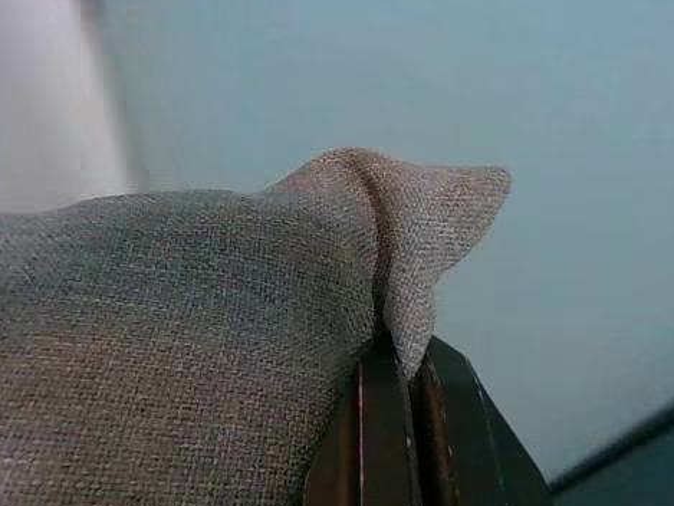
Of point <381, 427> and point <240, 206>, the one farther from the camera is point <240, 206>.
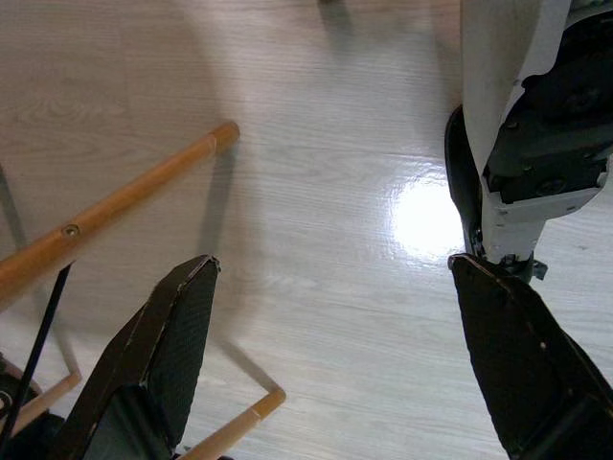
Of point <260, 227> and point <33, 259>, the one farther from the camera is point <260, 227>.
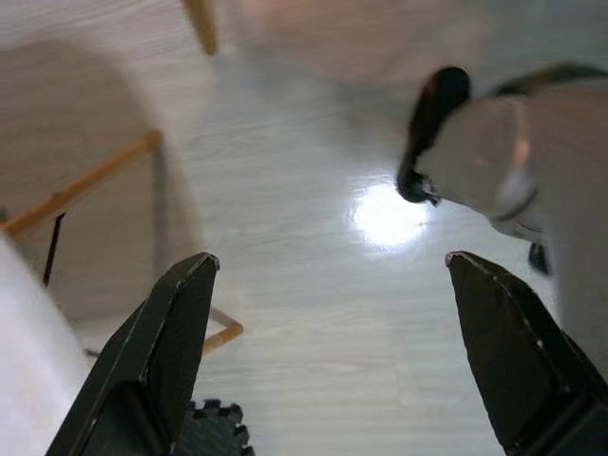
Of point <290, 288> and point <277, 106>, the one farther from the camera is point <290, 288>.
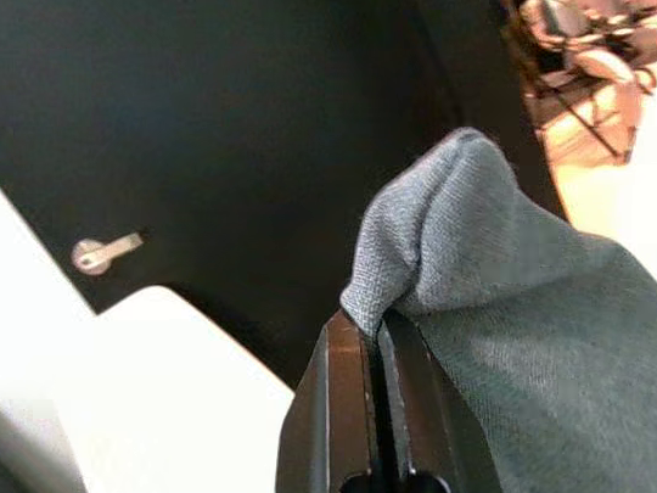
Of point <605, 295> and point <427, 169>, the one farther from the camera is point <605, 295>.
